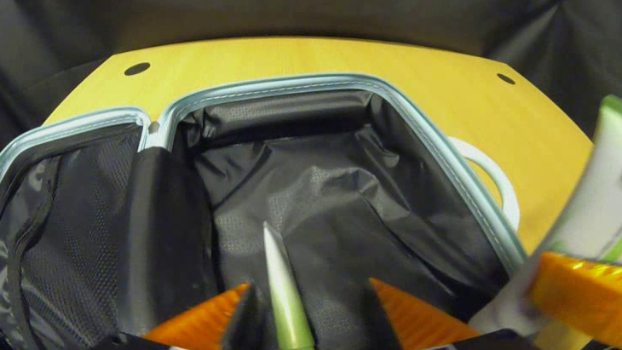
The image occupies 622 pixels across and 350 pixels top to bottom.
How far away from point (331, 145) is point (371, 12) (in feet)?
1.463

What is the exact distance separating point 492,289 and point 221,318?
17.2cm

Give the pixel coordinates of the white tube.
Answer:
(616, 198)

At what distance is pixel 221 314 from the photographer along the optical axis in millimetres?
102

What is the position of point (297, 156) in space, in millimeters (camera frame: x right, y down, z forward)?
(-13, -21, 266)

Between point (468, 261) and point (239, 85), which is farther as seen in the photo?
point (239, 85)

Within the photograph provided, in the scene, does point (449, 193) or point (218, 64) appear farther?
point (218, 64)

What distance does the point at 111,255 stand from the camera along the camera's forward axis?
145mm

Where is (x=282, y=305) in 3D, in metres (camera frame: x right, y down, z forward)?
(-0.019, 0.097, 0.160)

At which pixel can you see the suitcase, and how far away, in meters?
(309, 85), 0.258 meters

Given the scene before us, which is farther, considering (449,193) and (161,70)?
(161,70)

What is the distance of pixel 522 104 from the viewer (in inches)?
17.94

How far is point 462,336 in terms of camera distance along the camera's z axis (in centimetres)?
7.2

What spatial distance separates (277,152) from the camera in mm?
268

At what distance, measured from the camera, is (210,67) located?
42.2 cm

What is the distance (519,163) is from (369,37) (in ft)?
1.479

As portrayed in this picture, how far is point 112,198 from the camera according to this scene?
0.577 feet

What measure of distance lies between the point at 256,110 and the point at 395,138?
0.139m

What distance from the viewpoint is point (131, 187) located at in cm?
15.7
